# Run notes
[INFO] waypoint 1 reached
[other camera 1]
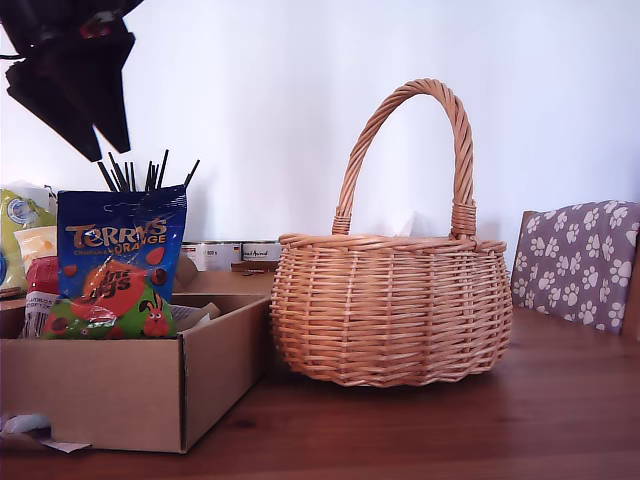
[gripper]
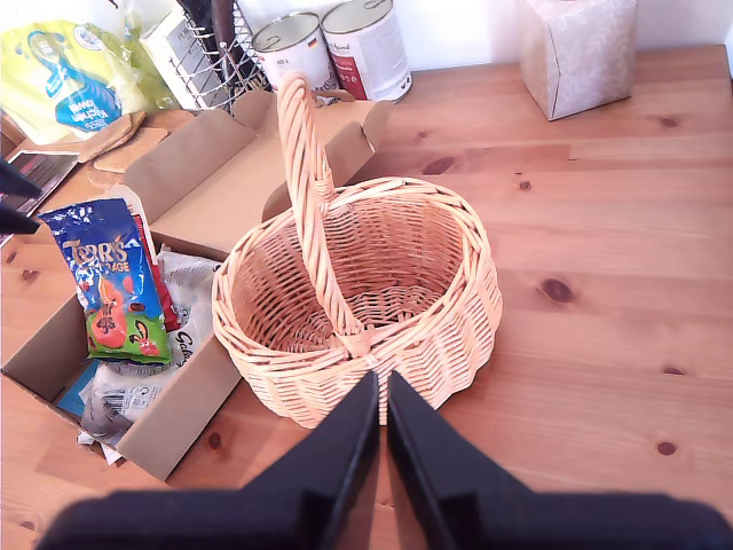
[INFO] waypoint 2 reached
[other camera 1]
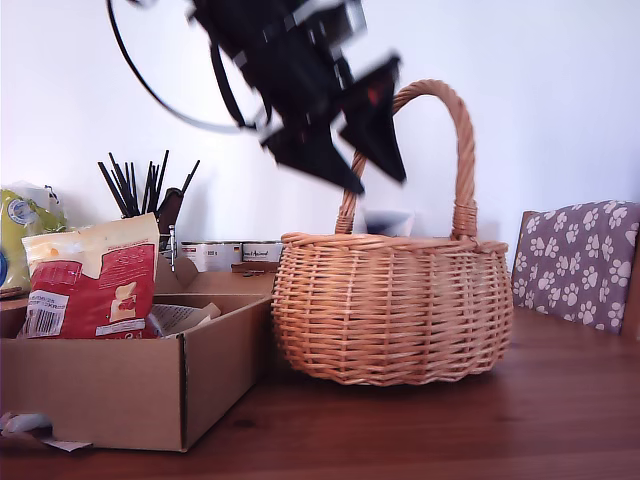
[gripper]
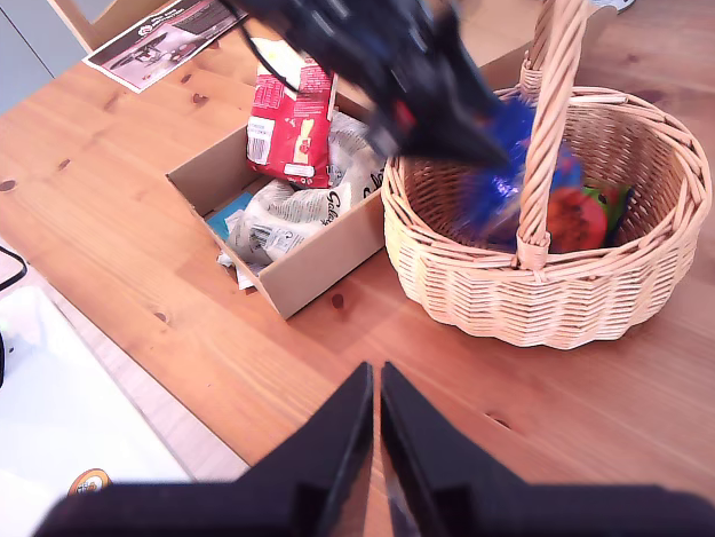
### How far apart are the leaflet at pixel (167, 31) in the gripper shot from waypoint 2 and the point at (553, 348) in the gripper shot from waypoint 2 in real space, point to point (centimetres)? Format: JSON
{"estimate_cm": 85}

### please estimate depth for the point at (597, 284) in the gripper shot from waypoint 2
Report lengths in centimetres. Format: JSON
{"estimate_cm": 31}

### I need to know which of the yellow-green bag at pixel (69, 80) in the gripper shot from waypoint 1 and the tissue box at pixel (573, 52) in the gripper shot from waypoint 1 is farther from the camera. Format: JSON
{"estimate": "yellow-green bag"}

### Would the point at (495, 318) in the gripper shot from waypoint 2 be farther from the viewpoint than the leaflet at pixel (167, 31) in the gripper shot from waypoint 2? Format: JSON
{"estimate": false}

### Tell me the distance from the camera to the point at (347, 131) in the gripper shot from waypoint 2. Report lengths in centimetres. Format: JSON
{"estimate_cm": 53}

